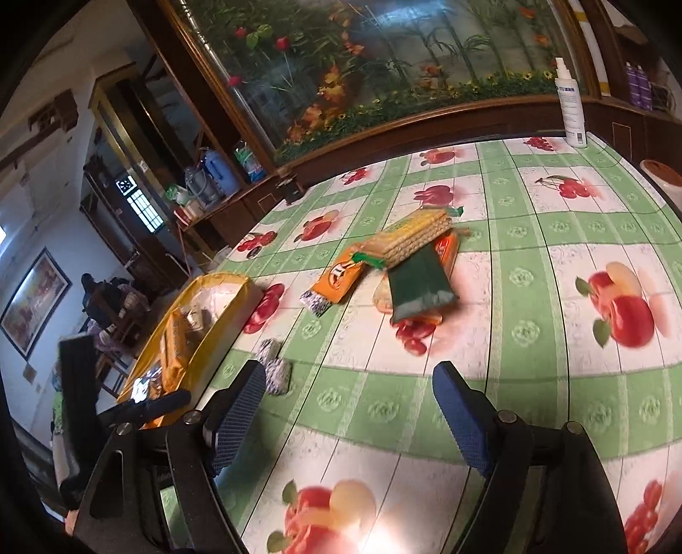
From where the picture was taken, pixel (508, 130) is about 82.1 centimeters away.
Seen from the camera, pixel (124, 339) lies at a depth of 232.6 centimeters.
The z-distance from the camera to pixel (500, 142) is 39.2 centimeters.
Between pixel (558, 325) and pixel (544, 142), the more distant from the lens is pixel (544, 142).
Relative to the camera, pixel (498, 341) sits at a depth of 16.9 centimeters.
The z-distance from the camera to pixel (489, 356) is 16.5 centimeters.
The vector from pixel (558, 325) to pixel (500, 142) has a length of 42.8 centimeters.
